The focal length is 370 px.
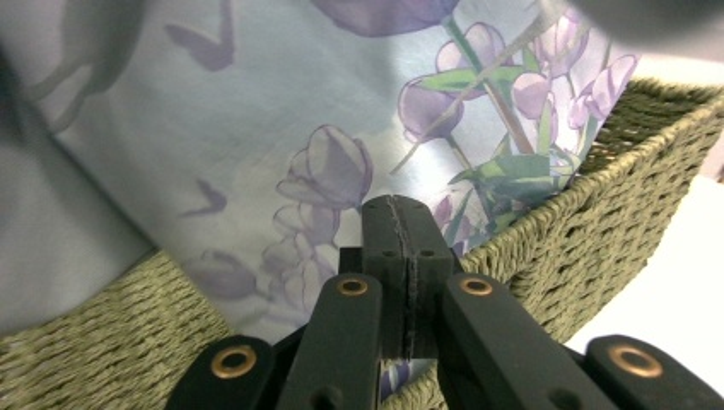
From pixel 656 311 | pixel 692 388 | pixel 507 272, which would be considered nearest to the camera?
pixel 692 388

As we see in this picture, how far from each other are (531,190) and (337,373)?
0.366 feet

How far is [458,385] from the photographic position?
63 mm

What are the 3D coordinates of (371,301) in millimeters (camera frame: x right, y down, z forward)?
(2, 17, 65)

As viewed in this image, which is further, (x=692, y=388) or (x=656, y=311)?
(x=656, y=311)

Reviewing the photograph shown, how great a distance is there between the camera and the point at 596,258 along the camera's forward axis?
16.7 cm

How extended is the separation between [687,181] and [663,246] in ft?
0.252

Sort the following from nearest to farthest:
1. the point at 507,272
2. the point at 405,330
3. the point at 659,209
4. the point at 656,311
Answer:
the point at 405,330, the point at 507,272, the point at 659,209, the point at 656,311

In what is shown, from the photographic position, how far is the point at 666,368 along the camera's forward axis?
0.166 ft

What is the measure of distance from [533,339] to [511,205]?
0.089 metres

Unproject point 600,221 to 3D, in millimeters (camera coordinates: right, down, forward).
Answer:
(97, 7, 149)

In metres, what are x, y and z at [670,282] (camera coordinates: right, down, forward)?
(0.193, 0.049, 0.230)

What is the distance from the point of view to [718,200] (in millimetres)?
291

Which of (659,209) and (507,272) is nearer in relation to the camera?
(507,272)

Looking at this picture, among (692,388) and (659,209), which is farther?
(659,209)

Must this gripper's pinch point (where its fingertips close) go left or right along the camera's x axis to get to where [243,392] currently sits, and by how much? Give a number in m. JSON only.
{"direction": "left", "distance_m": 0.024}

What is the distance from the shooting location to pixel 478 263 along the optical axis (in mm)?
94

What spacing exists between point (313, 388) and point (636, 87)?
23.6 cm

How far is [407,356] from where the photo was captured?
3.14 inches

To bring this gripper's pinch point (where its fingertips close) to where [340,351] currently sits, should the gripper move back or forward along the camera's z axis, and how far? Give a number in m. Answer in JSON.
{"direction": "back", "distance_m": 0.059}

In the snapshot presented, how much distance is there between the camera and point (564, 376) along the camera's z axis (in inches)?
1.83

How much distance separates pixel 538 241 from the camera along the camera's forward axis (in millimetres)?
125

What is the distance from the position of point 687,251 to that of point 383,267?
27.5cm

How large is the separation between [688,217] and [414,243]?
302 mm

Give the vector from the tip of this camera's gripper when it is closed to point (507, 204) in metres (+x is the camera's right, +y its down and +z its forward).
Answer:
(0.045, -0.007, 0.023)

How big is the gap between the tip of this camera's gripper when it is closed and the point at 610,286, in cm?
16.0

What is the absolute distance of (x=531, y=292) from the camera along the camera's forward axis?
139mm
